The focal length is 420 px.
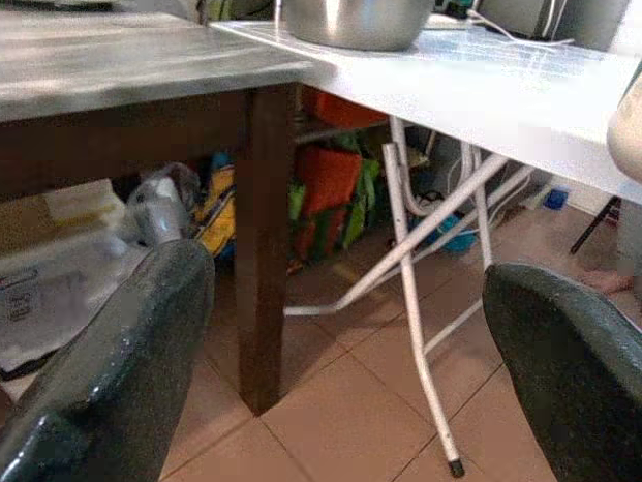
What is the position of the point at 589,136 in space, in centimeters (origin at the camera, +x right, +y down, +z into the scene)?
(28.0, -11.0, 43.5)

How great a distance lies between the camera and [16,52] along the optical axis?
1.319 feet

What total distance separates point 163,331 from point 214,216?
953 millimetres

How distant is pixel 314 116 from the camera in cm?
104.7

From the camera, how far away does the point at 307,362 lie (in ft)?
3.456

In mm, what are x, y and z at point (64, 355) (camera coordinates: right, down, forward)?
(-38, 17, 61)

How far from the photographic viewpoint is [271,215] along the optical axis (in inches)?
24.54

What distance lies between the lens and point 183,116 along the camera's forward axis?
434 mm

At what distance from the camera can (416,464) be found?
2.848 feet

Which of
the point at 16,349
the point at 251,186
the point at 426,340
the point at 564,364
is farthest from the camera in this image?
the point at 426,340

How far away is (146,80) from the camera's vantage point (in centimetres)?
38.5

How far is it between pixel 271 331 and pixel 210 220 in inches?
13.54

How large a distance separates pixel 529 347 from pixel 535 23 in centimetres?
125.0

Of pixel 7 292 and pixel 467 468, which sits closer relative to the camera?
pixel 7 292

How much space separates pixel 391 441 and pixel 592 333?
94.4 cm

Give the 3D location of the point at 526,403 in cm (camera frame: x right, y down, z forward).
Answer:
(4.1, 3.3, 8.4)

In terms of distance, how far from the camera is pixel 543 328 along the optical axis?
0.078 m

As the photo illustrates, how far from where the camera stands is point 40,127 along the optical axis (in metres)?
0.359

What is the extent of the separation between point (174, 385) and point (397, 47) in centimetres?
70.3

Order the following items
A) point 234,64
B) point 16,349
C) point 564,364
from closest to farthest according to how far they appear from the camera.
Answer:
point 564,364
point 234,64
point 16,349

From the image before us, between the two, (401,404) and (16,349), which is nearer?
(16,349)

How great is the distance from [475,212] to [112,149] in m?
0.822

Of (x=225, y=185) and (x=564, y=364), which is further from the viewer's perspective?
(x=225, y=185)
